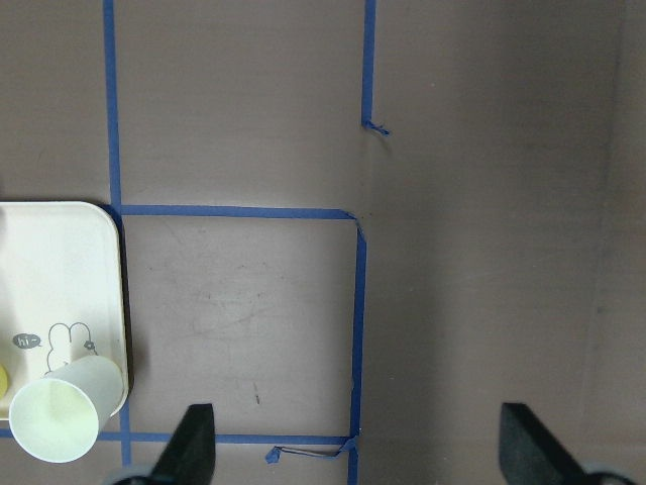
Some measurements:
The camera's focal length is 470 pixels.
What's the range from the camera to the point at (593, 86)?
approximately 44.2 centimetres
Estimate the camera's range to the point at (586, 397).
approximately 48.9 centimetres
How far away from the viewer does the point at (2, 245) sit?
approximately 45.6 centimetres
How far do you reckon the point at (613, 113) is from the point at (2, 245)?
approximately 60.4 centimetres
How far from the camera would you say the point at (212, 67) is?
approximately 43.6 centimetres
